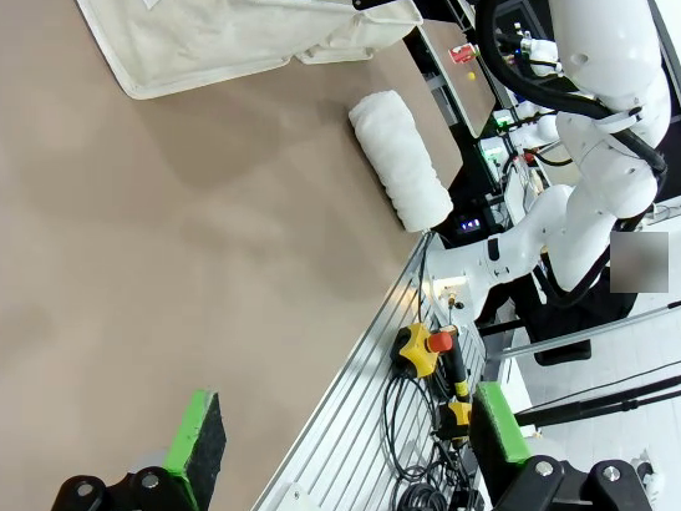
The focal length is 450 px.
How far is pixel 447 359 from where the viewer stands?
0.945m

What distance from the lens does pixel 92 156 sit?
0.964ft

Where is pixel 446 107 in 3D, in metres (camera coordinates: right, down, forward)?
(0.457, -0.642, 1.855)

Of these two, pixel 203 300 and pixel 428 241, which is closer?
pixel 203 300

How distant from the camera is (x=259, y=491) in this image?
1.056 ft

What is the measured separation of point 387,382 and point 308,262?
1.345 feet

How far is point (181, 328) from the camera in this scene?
1.041 feet

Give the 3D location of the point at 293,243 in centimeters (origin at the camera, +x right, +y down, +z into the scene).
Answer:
(-4.8, -1.2, 46.0)

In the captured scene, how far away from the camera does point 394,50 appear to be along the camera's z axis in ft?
3.150

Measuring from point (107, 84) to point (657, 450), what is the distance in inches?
108.26

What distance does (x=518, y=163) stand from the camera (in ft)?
7.985

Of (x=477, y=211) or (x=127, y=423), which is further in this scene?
(x=477, y=211)

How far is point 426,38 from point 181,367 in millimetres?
1901

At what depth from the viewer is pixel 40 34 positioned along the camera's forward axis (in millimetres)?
271

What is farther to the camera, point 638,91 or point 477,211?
point 477,211

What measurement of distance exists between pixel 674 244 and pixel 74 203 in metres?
4.105

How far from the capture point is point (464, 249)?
3.469 ft

